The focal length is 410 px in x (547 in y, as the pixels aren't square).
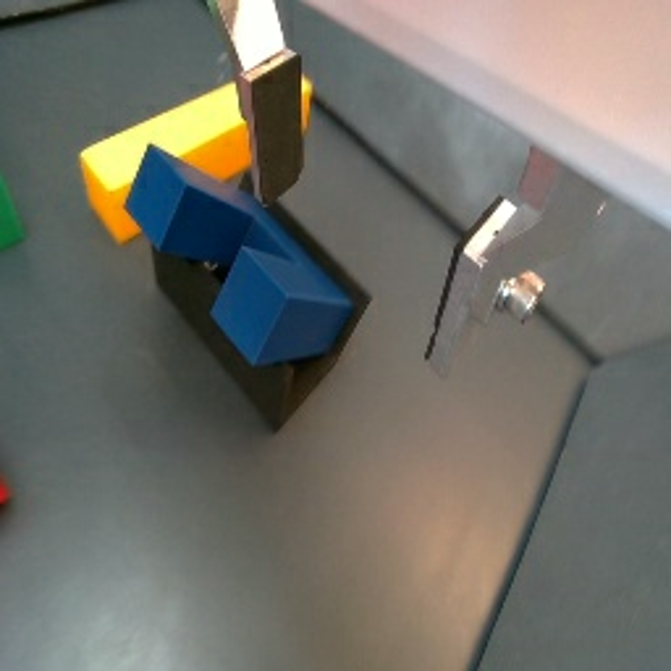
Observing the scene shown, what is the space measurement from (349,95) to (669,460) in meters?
0.35

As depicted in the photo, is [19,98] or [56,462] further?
[19,98]

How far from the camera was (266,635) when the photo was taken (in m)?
0.20

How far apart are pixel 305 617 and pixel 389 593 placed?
4.8cm

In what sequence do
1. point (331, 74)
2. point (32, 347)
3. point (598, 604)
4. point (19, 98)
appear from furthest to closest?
point (331, 74), point (19, 98), point (32, 347), point (598, 604)

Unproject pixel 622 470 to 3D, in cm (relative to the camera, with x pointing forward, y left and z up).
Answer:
(25.9, -18.8, -6.3)

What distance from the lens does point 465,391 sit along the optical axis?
0.993 ft

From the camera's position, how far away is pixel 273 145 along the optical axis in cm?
15.3

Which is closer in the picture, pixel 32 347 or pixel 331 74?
pixel 32 347

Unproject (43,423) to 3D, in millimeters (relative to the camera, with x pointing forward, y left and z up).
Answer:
(227, 159, -36)

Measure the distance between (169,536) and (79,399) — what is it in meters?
0.08

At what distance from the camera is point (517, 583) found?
23.5cm

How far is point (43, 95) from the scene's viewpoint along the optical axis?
13.72 inches

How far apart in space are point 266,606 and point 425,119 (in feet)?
1.12

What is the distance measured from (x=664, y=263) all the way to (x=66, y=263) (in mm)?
455

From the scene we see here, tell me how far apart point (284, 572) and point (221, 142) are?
242 millimetres

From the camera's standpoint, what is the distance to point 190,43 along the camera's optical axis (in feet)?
1.43

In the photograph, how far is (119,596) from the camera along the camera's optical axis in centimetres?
19.8

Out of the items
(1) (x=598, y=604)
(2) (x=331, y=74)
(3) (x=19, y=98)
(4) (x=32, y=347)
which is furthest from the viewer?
(2) (x=331, y=74)

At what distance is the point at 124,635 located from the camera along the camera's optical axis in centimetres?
19.2

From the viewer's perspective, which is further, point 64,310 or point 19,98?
point 19,98

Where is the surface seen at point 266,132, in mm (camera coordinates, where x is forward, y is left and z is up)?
(147, 22, 56)

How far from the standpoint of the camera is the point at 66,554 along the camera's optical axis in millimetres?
201
